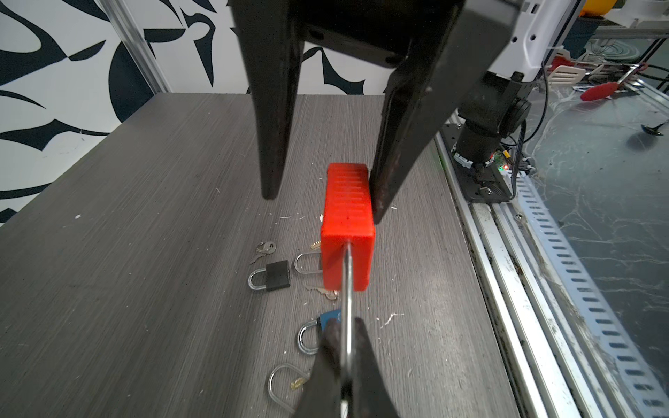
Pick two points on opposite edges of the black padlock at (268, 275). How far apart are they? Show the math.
Physical size ≈ 3.1 cm
Opposite edges: (266, 265), (272, 290)
Size in pixels = √((272 − 266)² + (290 − 265)²) = 26 px
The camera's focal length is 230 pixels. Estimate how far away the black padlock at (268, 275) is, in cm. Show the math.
Depth = focal length × physical size / size in pixels = 230 × 3.1 / 26 = 27.4 cm
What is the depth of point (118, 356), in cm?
25.1
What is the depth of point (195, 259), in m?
0.32
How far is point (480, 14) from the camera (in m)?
0.07
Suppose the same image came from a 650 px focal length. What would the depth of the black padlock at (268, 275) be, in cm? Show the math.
Depth = focal length × physical size / size in pixels = 650 × 3.1 / 26 = 77.5 cm
